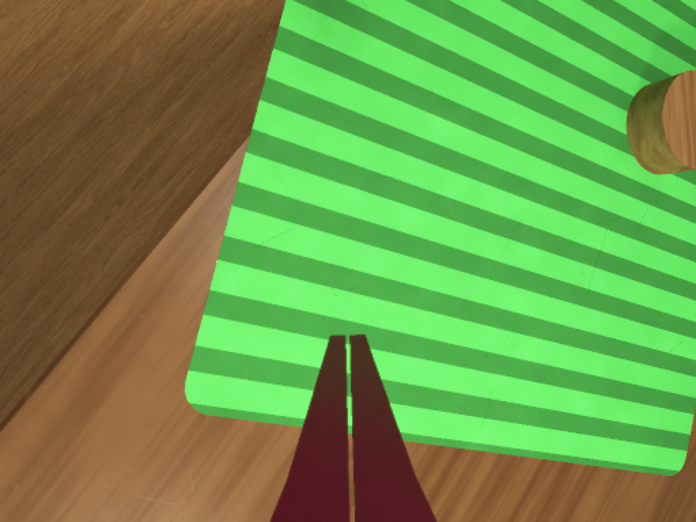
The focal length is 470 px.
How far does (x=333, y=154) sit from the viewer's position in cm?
20.7

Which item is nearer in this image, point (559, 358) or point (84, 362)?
point (84, 362)

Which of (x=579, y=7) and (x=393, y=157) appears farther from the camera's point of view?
(x=579, y=7)

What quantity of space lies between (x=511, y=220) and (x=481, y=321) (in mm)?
54

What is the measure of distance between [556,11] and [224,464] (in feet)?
0.898

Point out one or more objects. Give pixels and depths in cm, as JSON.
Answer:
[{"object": "cylinder", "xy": [665, 125], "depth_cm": 24.8}]

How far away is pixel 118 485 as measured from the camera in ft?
0.592

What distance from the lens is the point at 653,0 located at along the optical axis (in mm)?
273

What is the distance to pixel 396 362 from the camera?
220 mm

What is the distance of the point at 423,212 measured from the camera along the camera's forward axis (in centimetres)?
22.3

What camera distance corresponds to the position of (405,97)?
219 mm

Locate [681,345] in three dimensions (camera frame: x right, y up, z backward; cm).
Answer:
(20.3, -5.2, -28.7)

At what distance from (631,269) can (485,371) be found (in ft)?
0.366

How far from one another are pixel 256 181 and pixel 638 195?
21.9 centimetres

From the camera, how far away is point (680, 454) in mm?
289

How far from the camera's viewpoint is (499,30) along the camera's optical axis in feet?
0.775

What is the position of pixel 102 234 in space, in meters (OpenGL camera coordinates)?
(-0.410, 0.044, -0.789)

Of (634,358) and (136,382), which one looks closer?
(136,382)
